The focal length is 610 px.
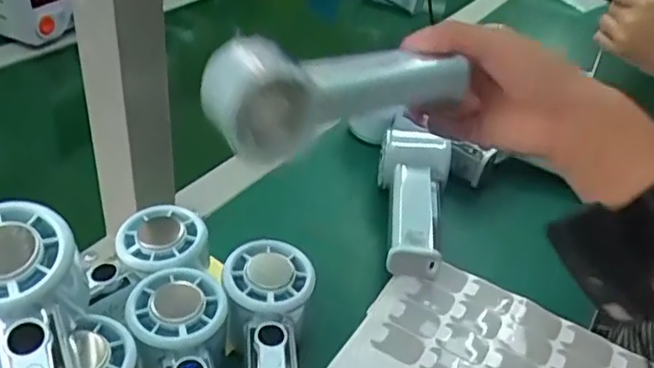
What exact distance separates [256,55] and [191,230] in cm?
12.5

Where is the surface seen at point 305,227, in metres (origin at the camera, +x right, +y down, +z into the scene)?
(-0.021, 0.043, 0.605)

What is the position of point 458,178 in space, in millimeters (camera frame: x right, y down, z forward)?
(128, -6, 590)

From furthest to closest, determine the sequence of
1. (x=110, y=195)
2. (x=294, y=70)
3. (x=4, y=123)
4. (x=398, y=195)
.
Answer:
(x=4, y=123)
(x=398, y=195)
(x=110, y=195)
(x=294, y=70)

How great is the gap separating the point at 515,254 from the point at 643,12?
0.877 ft

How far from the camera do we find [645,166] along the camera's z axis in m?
0.358

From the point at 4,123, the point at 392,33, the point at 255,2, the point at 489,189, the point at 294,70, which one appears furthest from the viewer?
the point at 255,2

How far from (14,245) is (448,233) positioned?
0.419 meters

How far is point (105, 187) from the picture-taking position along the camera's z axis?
1.439ft

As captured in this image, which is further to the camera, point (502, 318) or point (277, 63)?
point (502, 318)

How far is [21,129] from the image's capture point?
0.761 m

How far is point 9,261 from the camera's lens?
0.933 feet

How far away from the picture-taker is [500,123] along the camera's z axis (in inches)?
14.30

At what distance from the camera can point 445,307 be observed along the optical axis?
17.39 inches

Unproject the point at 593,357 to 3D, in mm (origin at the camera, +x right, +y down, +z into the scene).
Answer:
(185, 121, 424)

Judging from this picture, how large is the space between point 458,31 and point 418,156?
0.617 feet

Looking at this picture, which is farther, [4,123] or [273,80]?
[4,123]

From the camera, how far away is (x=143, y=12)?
35.6cm

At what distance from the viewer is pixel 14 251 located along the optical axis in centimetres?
28.7

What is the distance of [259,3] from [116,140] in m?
1.045

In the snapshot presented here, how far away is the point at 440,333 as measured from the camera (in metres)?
0.425

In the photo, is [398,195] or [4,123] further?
[4,123]
